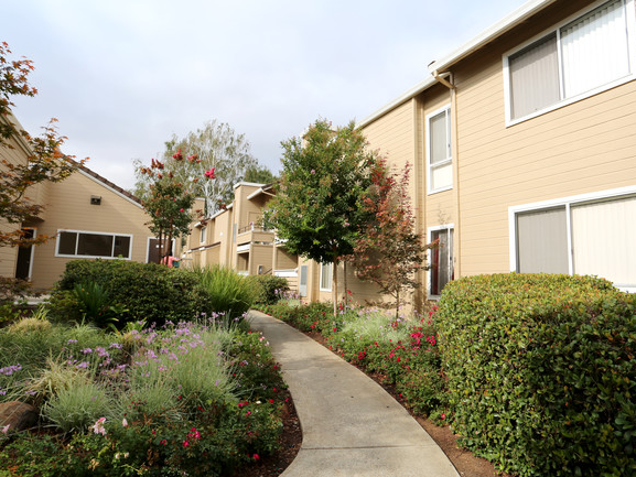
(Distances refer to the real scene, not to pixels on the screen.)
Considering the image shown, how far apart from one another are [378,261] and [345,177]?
2495 mm

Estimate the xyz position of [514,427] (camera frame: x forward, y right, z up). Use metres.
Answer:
(3.16, 1.75, -1.69)

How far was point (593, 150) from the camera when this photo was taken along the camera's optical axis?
582cm

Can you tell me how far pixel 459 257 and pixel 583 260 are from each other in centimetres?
247

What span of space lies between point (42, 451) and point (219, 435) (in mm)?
1319

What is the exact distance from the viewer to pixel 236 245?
25.3m

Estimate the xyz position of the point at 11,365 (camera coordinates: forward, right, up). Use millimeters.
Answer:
(3896, -3302, -1366)

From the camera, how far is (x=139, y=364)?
3.96m

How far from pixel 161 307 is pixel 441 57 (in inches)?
323

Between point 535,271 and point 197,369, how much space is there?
19.5 feet

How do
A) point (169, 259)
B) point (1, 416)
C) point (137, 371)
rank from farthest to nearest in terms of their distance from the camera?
point (169, 259), point (137, 371), point (1, 416)

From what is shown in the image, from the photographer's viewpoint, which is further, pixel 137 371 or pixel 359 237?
pixel 359 237

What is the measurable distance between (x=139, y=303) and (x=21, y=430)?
3380mm

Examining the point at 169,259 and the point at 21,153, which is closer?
the point at 21,153

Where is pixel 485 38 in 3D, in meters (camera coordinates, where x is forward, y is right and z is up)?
(7.38, 3.47, 4.16)

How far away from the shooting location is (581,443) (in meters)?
2.54

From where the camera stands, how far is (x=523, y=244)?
269 inches

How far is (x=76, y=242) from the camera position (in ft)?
51.2

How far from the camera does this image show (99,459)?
271 centimetres

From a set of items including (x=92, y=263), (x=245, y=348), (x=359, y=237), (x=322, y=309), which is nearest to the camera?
(x=245, y=348)

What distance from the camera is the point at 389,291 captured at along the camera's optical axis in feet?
28.3

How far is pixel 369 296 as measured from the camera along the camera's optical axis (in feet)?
34.8
